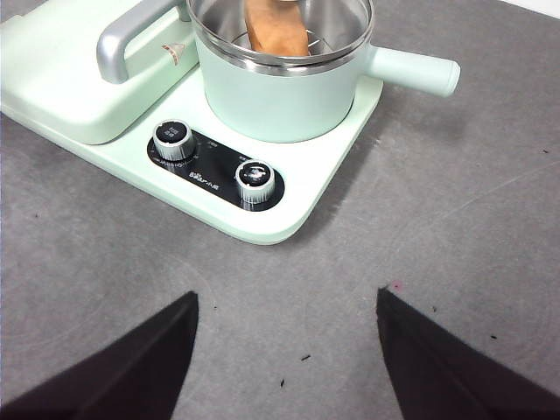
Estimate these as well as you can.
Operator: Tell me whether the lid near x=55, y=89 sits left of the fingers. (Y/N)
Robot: Y.
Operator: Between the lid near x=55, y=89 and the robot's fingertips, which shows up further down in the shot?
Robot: The robot's fingertips.
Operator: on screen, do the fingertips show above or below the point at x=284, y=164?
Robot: Below.
